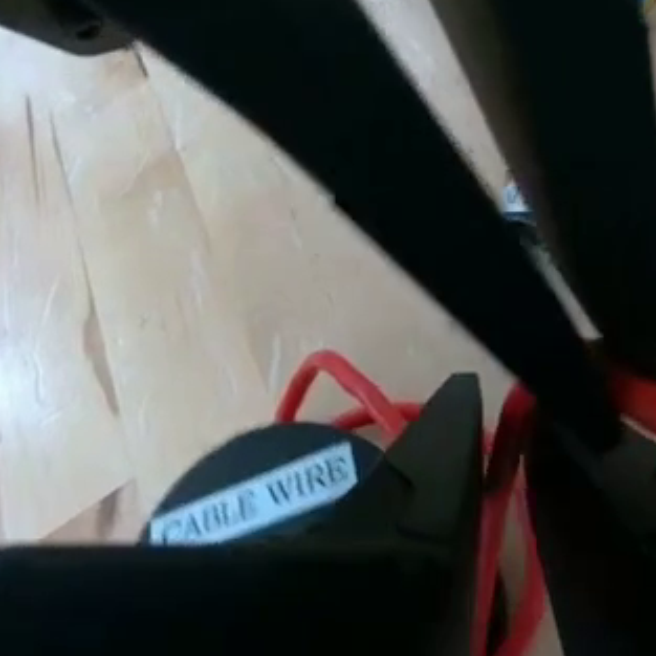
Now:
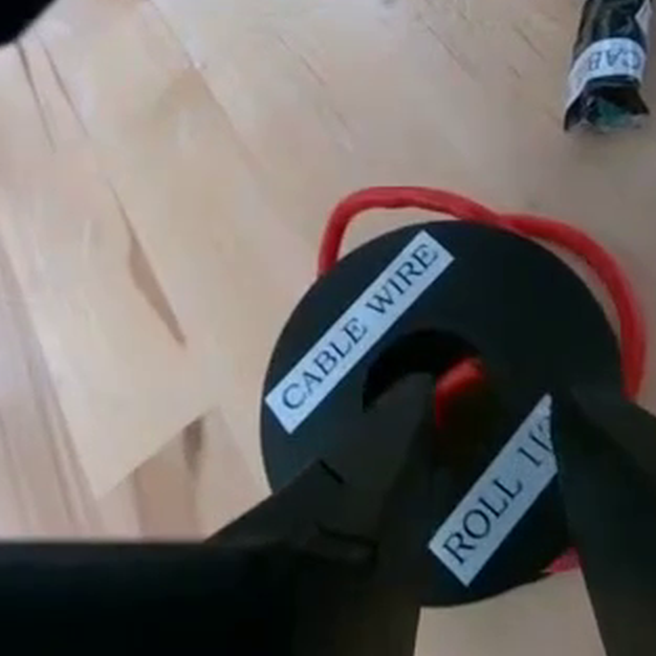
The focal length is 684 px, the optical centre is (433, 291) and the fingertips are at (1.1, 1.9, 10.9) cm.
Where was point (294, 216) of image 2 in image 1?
[238, 303]
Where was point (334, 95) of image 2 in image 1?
[291, 190]
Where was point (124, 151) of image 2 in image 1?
[100, 218]
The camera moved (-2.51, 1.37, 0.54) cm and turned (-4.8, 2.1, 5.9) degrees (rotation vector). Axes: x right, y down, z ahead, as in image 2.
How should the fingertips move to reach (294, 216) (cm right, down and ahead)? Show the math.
Same point in image 1: (238, 303)
Lens distortion: small
Without the rotation = (238, 303) rotated by (4.8, -2.1, -5.9) degrees = (210, 267)
Parallax in x = 210 - 294 = -84 px
Pixels from centre = 210 - 433 = -223 px
Depth = (focal length * move right - pixels from centre * move ahead) / parallax = (684 * (-2.51) - (-223) * 0.54) / (-84) = (-1716.84 - (-120.42)) / (-84) = -1596.42 / (-84) = 19.0 cm
Right of the camera = (x - centre x) * depth / focal length = (294 - 433) * 19.0 / 684 = -3.9 cm
Down from the camera = (y - centre y) * depth / focal length = (216 - 291) * 19.0 / 684 = -2.1 cm
From the fingertips = (right, down, depth) - fingertips = (-3.9, -2.1, 19.0) - (1.1, 1.9, 10.9) = (-5.0, -4.0, 8.1) cm
Between the fingers? no
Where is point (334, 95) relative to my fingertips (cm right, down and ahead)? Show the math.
Same point in image 1: (291, 190)
Lens distortion: small
Without the rotation = (291, 190) rotated by (4.8, -2.1, -5.9) degrees = (249, 146)
Parallax in x = 249 - 334 = -85 px
Pixels from centre = 249 - 433 = -184 px
Depth = (focal length * move right - pixels from centre * move ahead) / parallax = (684 * (-2.51) - (-184) * 0.54) / (-85) = (-1716.84 - (-99.36)) / (-85) = -1617.48 / (-85) = 19.0 cm
Right of the camera = (x - centre x) * depth / focal length = (334 - 433) * 19.0 / 684 = -2.8 cm
Down from the camera = (y - centre y) * depth / focal length = (95 - 291) * 19.0 / 684 = -5.4 cm
From the fingertips = (right, down, depth) - fingertips = (-2.8, -5.4, 19.0) - (1.1, 1.9, 10.9) = (-3.9, -7.3, 8.1) cm
Between the fingers? no
